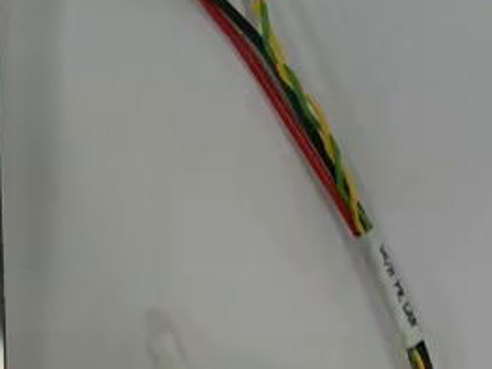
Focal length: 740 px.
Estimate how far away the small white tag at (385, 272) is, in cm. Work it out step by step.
Real size ~ 2.4 cm
Edge pixels: (368, 233), (417, 343)
Size in the image = sqrt((417 - 368)**2 + (343 - 233)**2) = 120 px
Distance from the camera = focal length * real size / size in the image = 740 * 2.4 / 120 = 14.8 cm
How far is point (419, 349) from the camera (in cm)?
14.5
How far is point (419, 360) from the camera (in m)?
0.145
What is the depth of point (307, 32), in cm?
13.3
